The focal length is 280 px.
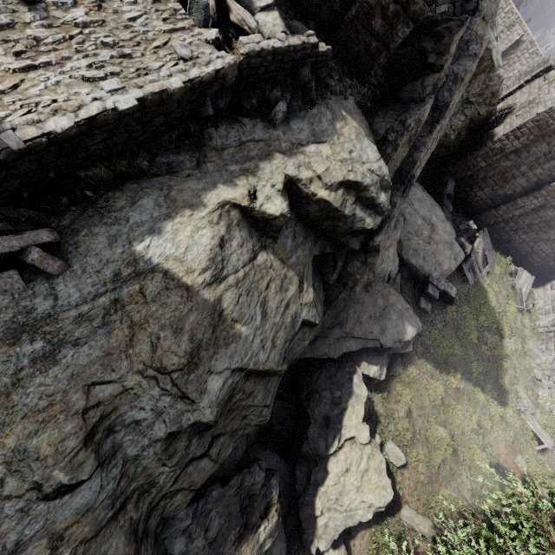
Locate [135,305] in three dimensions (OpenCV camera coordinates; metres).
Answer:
(-1.78, 0.35, 3.49)

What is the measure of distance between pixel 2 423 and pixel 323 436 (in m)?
8.12

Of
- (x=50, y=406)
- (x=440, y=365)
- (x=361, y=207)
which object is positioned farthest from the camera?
(x=440, y=365)

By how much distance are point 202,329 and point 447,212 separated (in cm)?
2001

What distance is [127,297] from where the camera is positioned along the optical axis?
348cm

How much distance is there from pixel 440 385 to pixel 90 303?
647 inches

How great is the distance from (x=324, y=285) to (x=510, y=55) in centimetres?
4073

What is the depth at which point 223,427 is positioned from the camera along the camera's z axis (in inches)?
184

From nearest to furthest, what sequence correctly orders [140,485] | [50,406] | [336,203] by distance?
[50,406] → [140,485] → [336,203]

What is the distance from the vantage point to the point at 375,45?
6.35 meters

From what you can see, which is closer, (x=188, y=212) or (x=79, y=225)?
(x=79, y=225)

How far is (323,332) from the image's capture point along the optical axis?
9211mm

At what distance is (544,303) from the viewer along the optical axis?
2362cm

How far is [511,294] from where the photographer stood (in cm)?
2222

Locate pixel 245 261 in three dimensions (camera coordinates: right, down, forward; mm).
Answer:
(-530, -269, 4648)

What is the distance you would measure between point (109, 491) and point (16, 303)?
236 cm

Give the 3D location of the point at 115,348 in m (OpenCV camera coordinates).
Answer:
(-1.93, 0.84, 3.31)

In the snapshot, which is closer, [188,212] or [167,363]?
[167,363]

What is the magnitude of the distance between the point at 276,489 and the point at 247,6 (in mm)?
9439

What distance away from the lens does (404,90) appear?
25.8 feet

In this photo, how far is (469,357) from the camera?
16688 millimetres

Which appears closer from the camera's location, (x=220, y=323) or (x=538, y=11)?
(x=220, y=323)

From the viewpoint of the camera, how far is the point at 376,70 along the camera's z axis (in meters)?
6.77
